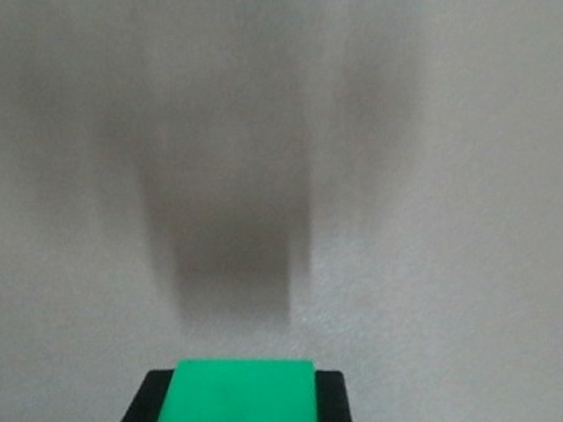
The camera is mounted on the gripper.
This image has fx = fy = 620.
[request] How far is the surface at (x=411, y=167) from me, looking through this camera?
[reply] 0.189m.
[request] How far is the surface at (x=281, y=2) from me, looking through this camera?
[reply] 0.176m.
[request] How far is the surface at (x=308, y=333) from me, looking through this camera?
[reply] 0.204m.
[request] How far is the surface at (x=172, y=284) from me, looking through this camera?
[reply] 0.199m.
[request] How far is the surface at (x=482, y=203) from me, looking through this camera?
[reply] 0.192m.
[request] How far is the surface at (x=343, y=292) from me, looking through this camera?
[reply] 0.200m.
